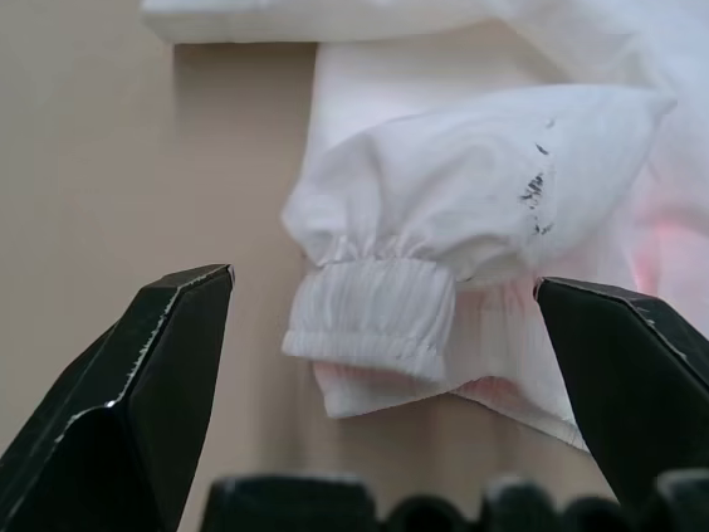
4 cm — is pixel x=563, y=287 closer than that to the camera? Answer yes or no.
No.
8.6 cm — is the gathered waistband at x=376, y=320 closer than that to the camera? Answer yes or no.
No.
32 cm — is pixel x=368, y=15 closer than that to the camera? Answer yes or no.
Yes.
12 cm — is pixel x=581, y=385 closer than that to the camera? Answer yes or no.
Yes.
10 cm — is pixel x=152, y=296 closer than that to the camera? Answer yes or no.
Yes.
4 cm — is pixel x=666, y=463 closer than that to the camera? Answer yes or no.
No.
what is distance of pixel x=214, y=282 to the camera
(Unit: centimetres) Round it. Tell me briefly.
Around 9 cm.
How far off is pixel x=274, y=1 from whoever took this picture? (Unit: centimetres) Round it. Answer in a sentence.
I'd estimate 18 cm.
